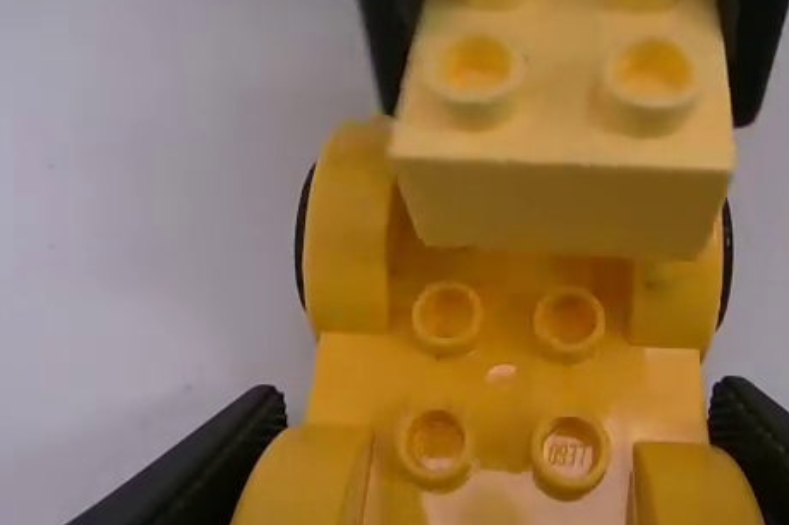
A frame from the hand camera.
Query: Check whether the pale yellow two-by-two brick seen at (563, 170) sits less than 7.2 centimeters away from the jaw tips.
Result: yes
